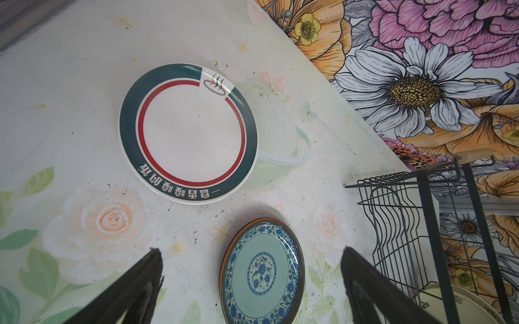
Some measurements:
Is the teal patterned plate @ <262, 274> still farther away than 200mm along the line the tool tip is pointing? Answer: No
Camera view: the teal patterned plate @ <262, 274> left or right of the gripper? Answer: Right.
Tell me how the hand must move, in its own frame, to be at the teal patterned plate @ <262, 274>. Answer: Right: 17mm, down: 188mm, forward: 110mm.
